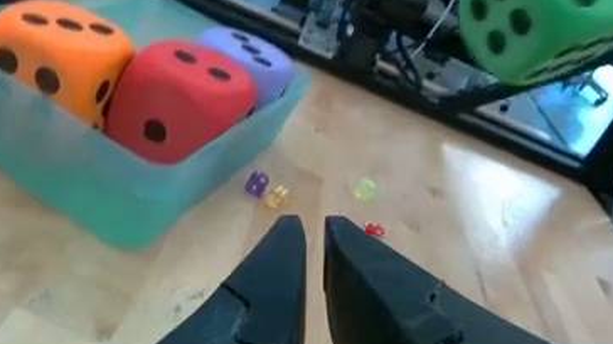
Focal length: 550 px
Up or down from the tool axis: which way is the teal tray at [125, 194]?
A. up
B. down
B. down
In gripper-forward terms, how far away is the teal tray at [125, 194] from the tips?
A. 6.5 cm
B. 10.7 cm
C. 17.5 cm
C. 17.5 cm
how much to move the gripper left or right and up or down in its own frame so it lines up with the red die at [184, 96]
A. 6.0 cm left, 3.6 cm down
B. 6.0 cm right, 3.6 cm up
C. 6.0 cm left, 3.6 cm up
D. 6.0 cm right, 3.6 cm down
A. 6.0 cm left, 3.6 cm down
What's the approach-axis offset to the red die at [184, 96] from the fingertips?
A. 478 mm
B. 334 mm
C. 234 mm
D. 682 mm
C. 234 mm
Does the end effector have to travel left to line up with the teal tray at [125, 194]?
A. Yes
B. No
A. Yes
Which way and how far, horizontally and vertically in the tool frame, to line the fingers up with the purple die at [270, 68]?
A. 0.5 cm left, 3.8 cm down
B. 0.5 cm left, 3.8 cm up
A. 0.5 cm left, 3.8 cm down
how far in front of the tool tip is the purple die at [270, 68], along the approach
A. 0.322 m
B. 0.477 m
A. 0.322 m
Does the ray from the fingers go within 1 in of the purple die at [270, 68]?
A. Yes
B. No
B. No
